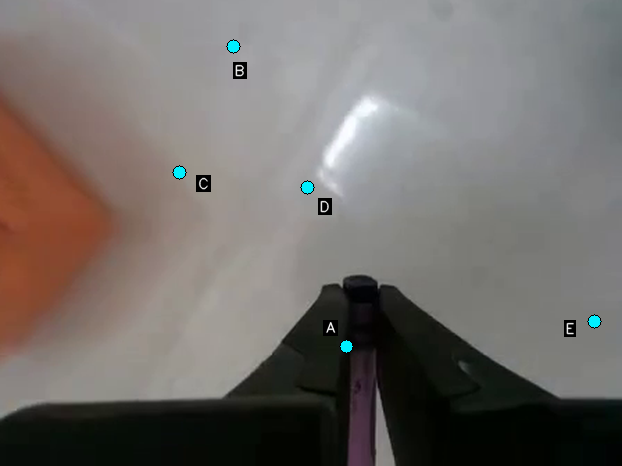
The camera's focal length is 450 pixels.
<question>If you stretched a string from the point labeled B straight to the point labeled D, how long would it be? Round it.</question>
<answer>Roughly 0.06 m</answer>
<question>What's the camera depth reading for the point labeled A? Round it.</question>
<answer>Roughly 0.08 m</answer>
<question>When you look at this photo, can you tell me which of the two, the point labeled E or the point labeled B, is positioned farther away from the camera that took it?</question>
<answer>The point labeled B</answer>
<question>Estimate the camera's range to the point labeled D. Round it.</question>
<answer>Roughly 0.17 m</answer>
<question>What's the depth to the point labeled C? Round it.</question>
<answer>Roughly 0.18 m</answer>
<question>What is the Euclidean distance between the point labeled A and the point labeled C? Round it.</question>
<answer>Roughly 0.13 m</answer>
